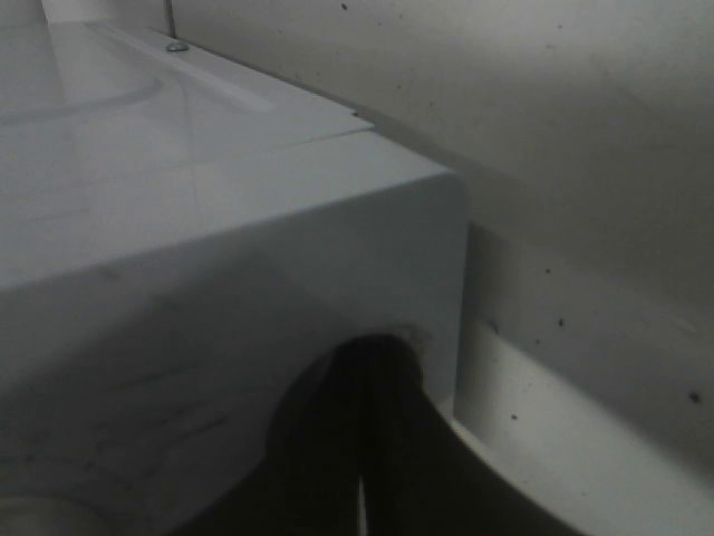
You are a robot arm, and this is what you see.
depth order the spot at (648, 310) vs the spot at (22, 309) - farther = the spot at (648, 310)
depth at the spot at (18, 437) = 7.1 centimetres
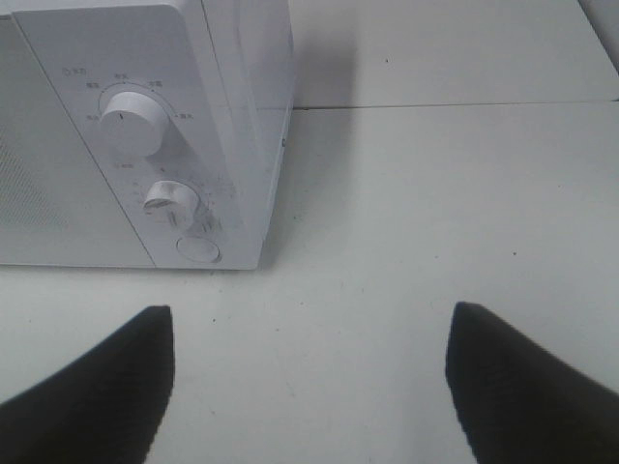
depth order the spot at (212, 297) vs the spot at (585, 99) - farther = the spot at (585, 99)
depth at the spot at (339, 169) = 52.0 centimetres
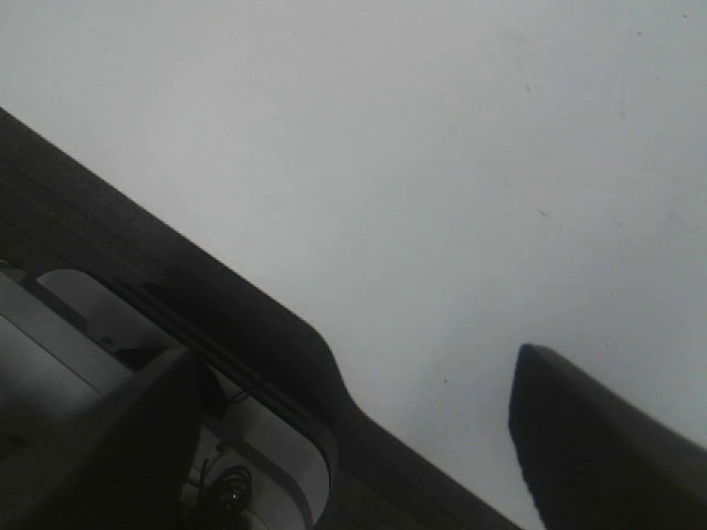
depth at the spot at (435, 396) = 33.5 centimetres
